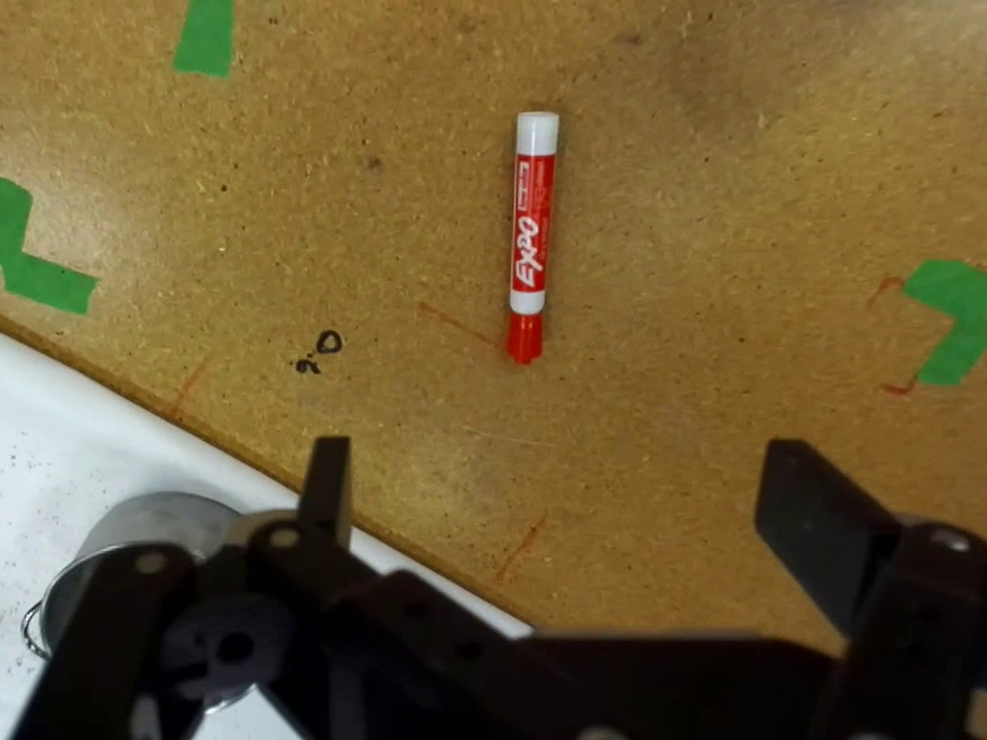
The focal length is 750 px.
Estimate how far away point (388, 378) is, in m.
0.401
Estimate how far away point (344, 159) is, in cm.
35.0
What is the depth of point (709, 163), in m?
0.363
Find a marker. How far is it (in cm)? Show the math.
Position in the image: (531, 237)
Edge pixels: (527, 363), (538, 111)
Size in the image = sqrt((538 - 527)**2 + (363 - 111)**2) = 252 px
Real size ~ 12.2 cm
Depth = focal length * real size / size in the image = 750 * 12.2 / 252 = 36.3 cm
